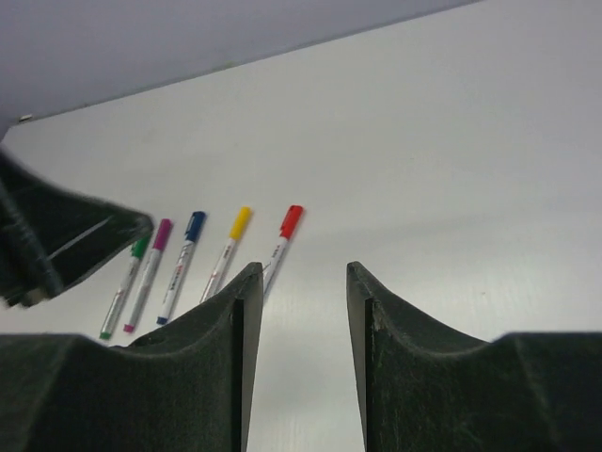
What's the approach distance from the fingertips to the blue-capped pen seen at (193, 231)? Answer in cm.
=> 19.6 centimeters.
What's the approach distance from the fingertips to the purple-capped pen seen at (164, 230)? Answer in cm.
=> 20.8 centimeters.
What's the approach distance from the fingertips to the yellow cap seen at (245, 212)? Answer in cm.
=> 20.7 centimeters.
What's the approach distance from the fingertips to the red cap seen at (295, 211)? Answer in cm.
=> 19.3 centimeters.
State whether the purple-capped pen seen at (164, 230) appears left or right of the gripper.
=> Left.
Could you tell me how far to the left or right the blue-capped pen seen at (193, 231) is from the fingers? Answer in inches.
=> Left: 5.3 inches.
